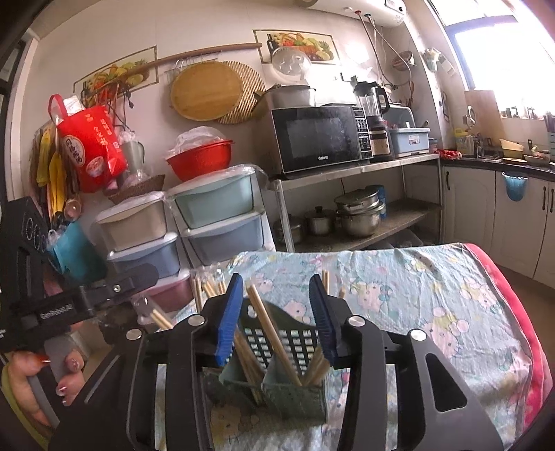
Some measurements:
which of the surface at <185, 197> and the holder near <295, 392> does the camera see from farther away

The surface at <185, 197>, by depth.

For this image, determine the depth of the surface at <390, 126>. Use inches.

Depth: 39.3 inches.

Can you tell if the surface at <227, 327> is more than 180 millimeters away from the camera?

no

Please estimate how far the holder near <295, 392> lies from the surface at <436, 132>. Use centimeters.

roughly 185.2 centimeters

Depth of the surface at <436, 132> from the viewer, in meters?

Around 1.190 meters.

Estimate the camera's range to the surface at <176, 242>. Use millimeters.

I'd estimate 793 millimeters.

